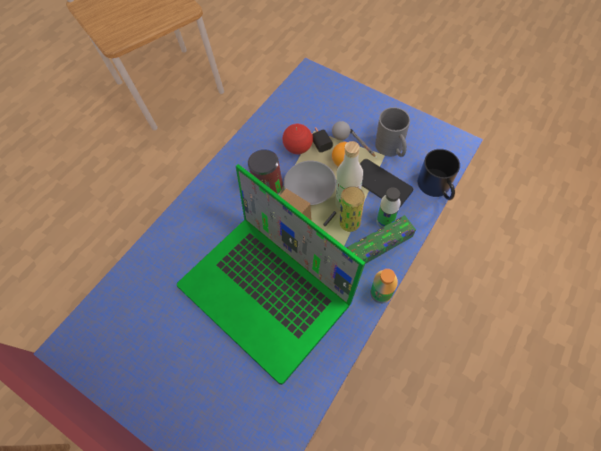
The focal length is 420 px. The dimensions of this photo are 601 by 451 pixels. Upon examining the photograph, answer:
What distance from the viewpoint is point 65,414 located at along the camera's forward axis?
0.721 meters

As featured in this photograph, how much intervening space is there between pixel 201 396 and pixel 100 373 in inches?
8.83

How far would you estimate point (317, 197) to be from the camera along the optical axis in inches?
42.19

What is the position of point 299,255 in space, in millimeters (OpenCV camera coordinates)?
(-2, 68, 947)

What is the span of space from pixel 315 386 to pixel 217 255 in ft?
1.228

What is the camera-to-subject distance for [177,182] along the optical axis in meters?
1.940

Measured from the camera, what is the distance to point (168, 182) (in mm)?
1942

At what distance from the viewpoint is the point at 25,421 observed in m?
1.525

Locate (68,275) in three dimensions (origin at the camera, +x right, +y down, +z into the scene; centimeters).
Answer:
(-93.7, 20.2, 176.5)

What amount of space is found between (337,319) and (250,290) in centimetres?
20.8

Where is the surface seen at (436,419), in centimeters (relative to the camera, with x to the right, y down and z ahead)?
(47.9, 68.0, 143.3)

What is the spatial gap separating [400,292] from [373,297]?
0.752 meters

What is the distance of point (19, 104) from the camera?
2201 mm

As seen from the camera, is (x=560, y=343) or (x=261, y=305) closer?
(x=261, y=305)

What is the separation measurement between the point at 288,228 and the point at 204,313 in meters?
0.279

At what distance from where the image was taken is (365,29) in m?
2.335

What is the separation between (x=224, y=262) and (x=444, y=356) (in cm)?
97.7

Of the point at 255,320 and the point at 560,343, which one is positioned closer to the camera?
the point at 255,320

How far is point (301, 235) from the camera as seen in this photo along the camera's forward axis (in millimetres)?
866

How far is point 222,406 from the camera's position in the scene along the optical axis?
0.869m
